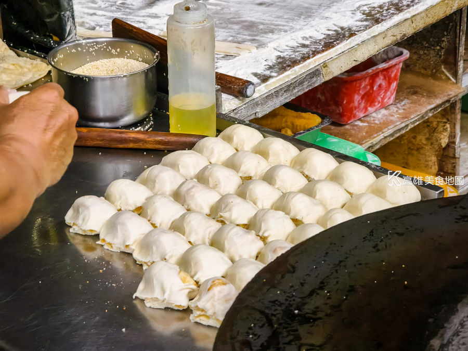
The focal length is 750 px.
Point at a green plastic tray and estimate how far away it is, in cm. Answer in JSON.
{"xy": [346, 148], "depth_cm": 141.1}
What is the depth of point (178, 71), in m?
1.115
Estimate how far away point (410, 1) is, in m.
1.569
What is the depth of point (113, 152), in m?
1.129
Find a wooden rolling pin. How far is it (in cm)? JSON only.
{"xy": [162, 48], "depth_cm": 119.6}
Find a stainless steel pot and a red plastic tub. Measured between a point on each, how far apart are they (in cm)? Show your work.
Stainless steel pot: at (106, 89), depth ≈ 111.5 cm
Red plastic tub: at (358, 88), depth ≈ 155.1 cm
Offset across the image ≈ 45.1 cm
Depth offset = 155.1 - 111.5 = 43.6 cm
Distance = sqrt(offset across the image^2 + depth offset^2) = sqrt(45.1^2 + 43.6^2) = 62.7 cm
